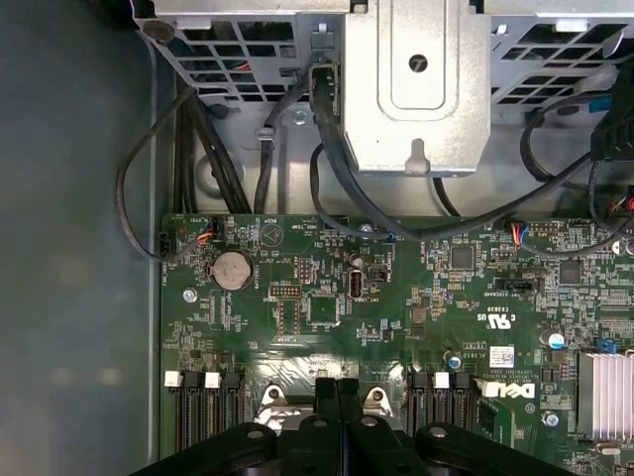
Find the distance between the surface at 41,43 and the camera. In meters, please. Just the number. 0.122
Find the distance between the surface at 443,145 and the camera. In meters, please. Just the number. 0.129
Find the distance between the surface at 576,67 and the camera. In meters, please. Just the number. 0.169
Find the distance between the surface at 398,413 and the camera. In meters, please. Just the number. 0.210
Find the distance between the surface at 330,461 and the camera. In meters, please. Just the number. 0.088
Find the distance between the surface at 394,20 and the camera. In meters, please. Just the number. 0.129
